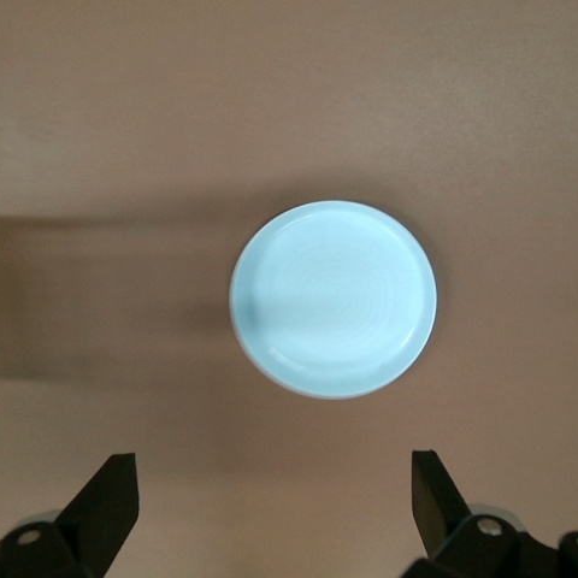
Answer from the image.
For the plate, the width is 19.0 cm.
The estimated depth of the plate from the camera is 43.5 cm.
